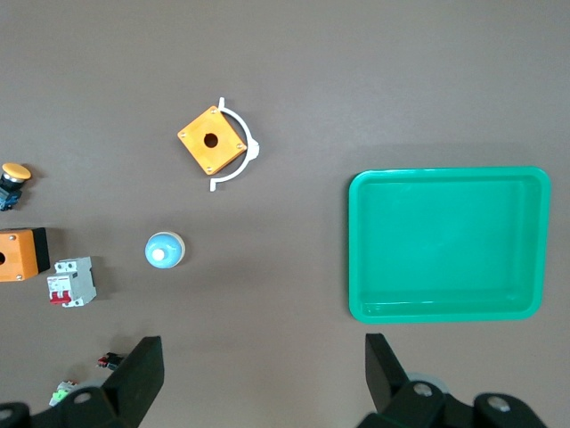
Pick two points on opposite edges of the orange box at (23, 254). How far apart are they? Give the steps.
Physical span ≈ 8.0 cm
Endpoints: (22, 229), (25, 279)
Span in the image = √((25 - 22)² + (279 - 229)²) = 50 px
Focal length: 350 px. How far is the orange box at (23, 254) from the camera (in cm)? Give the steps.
Depth = focal length · physical span / span in the image = 350 · 8.0 / 50 = 56.0 cm
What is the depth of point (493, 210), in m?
0.589
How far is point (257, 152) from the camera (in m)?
0.567
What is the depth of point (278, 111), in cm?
56.8
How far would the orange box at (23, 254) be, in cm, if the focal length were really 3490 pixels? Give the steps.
Depth = focal length · physical span / span in the image = 3490 · 8.0 / 50 = 558.4 cm
